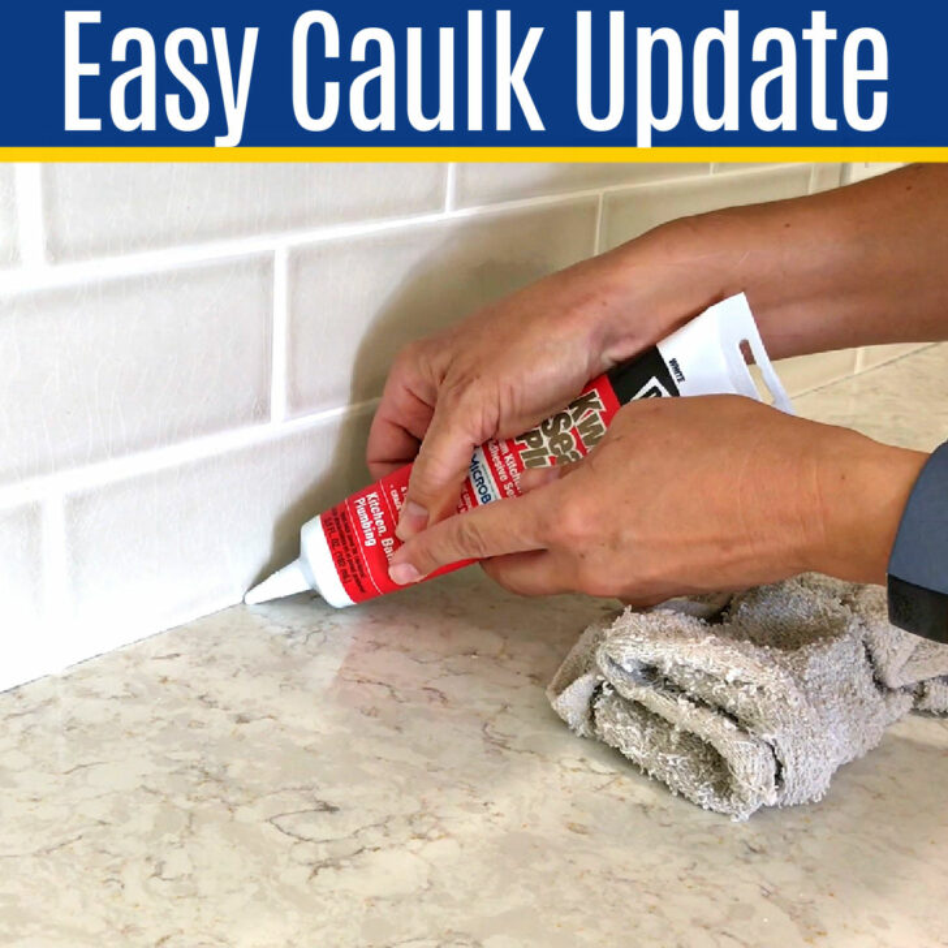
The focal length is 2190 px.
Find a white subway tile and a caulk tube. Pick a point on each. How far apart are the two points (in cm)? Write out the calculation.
White subway tile: pixel (220, 202), depth ≈ 78.3 cm
Caulk tube: pixel (499, 466), depth ≈ 80.6 cm
Difference across the image ≈ 13.7 cm
Depth difference = 80.6 − 78.3 = 2.3 cm
Distance = √(difference across the image² + depth difference²) = √(13.7² + 2.3²) = 13.9 cm
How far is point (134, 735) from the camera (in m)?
0.765
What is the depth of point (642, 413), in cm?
76.3
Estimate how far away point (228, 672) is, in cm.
80.9
